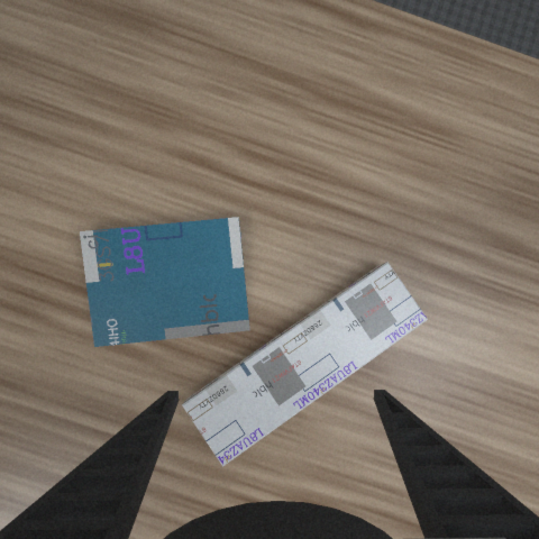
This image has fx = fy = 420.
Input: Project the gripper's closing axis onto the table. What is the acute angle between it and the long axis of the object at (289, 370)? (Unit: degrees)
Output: 34
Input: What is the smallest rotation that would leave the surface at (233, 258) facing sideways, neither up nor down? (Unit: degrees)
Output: 81
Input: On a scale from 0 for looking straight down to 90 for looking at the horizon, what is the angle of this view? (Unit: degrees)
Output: 5
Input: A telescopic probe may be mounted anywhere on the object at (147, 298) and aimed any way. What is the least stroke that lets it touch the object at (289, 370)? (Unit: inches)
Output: 0.4
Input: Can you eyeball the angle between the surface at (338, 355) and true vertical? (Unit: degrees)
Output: 90
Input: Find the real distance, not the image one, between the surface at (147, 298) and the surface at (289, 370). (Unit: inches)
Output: 3.3
